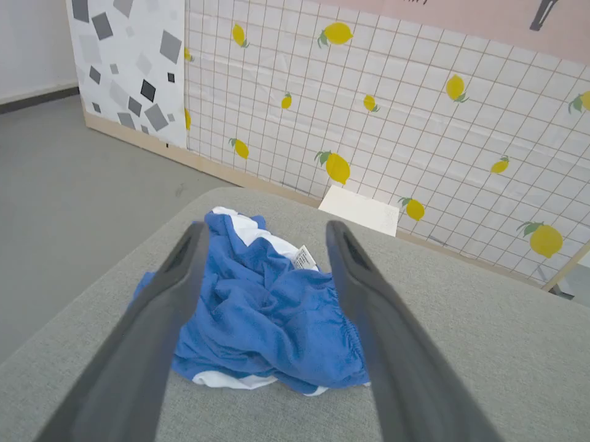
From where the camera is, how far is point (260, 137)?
981mm

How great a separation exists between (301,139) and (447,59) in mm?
417

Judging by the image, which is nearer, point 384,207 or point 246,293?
point 246,293

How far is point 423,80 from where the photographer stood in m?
0.758

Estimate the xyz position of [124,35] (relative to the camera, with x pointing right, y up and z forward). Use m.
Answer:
(-0.581, 0.639, 0.931)

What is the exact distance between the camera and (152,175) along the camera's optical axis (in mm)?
1072

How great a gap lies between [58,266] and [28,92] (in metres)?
1.176

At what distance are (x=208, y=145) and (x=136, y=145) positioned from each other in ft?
1.219

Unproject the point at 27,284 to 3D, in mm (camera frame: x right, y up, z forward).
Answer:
(-650, -158, 650)

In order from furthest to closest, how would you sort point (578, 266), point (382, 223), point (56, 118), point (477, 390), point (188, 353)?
point (56, 118)
point (578, 266)
point (382, 223)
point (477, 390)
point (188, 353)

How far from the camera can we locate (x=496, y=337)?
0.344m

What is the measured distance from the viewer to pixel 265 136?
3.190 ft

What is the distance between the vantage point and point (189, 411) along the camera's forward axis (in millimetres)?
225

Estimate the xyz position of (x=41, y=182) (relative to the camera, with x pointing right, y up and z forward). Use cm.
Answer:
(-88.3, 13.5, 92.9)

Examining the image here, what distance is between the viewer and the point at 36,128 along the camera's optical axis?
118.2 centimetres

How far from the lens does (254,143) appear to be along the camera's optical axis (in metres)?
0.999

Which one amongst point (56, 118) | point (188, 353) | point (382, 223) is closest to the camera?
point (188, 353)

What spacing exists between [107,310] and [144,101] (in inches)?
40.14

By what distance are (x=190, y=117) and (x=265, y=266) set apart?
0.906m

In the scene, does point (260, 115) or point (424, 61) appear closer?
point (424, 61)

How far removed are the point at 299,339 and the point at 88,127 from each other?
1.482m

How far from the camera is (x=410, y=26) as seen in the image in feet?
2.316
